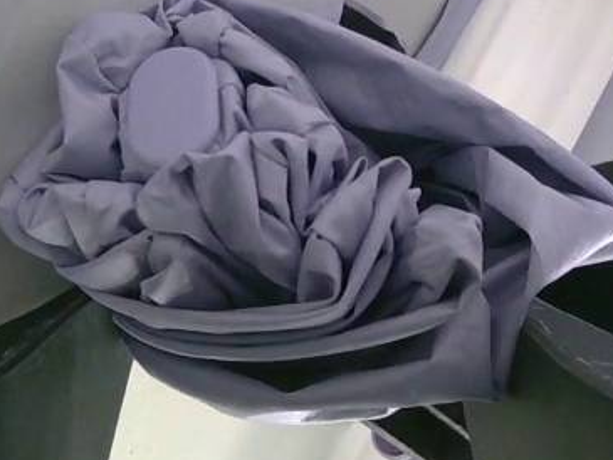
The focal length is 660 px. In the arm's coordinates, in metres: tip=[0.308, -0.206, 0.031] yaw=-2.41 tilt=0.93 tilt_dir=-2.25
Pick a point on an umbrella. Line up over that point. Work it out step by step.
Umbrella: pixel (256, 229)
Going straight down, the gripper lands at: (208, 216)
Gap right in the picture ≈ -0.028 m (measured parallel to the ground, though from here the point appears right of the landing spot)
Gap up in the picture ≈ 0.047 m
Picture right, in the arm's axes = (cos(yaw), sin(yaw)) = (cos(-2.41), sin(-2.41)) = (-0.744, -0.668)
Picture up, in the arm's axes = (-sin(yaw), cos(yaw)) = (0.668, -0.744)
Move = gap right × picture right + gap up × picture up = -0.028 × (-0.744, -0.668) + 0.047 × (0.668, -0.744) = (0.052, -0.016) m
Target = tip + move = (0.308, -0.206) + (0.052, -0.016) = (0.360, -0.222) m
Length of the move = √(0.052² + (-0.016)²) = 0.054 m
Lined up to begin with (within 0.02 m)? 0.054 ≥ 0.02, so no
